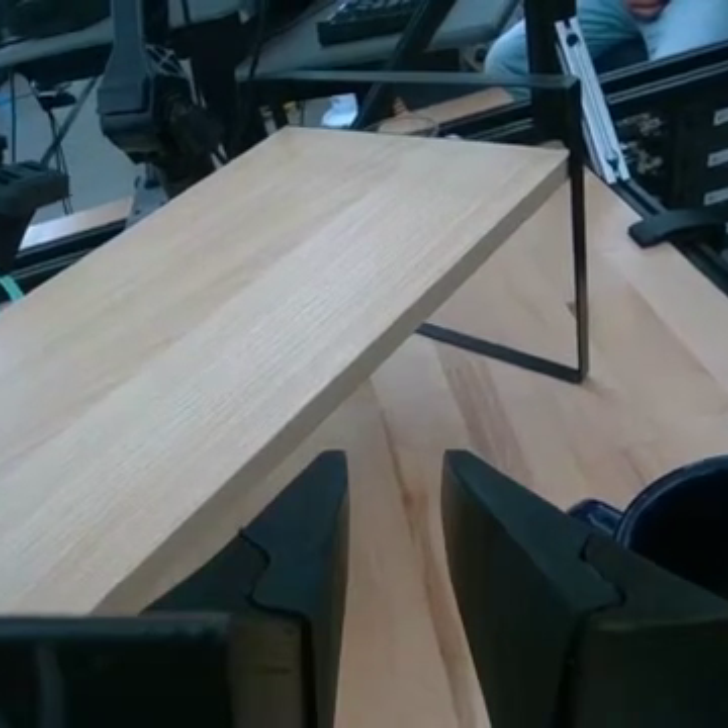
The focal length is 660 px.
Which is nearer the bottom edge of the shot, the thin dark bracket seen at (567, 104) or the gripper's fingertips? the gripper's fingertips
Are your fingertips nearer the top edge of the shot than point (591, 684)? yes
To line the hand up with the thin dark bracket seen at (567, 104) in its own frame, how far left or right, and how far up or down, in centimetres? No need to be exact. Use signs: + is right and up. 9, 7
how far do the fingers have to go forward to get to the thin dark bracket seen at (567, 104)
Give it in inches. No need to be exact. 8
